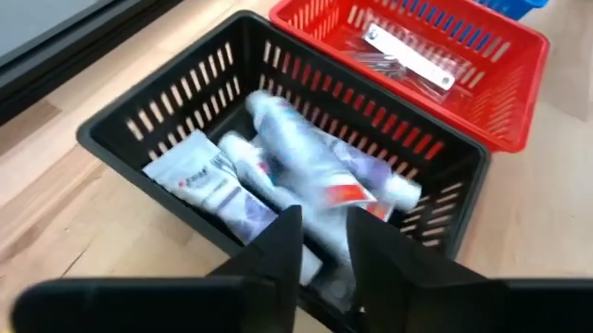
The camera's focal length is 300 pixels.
The three-part move needed to put the fingertips on the red basket at <503, 47> is 133 millimetres to the right, 65 millimetres up and 129 millimetres forward.
To reach the white tube at <192, 170>, the hand has to go left.
Relative to my fingers, the black basket at <246, 58> is on my left.
In the pointing direction, the distance still to close between the jaws and the white tube at <192, 170> is 51 millimetres.
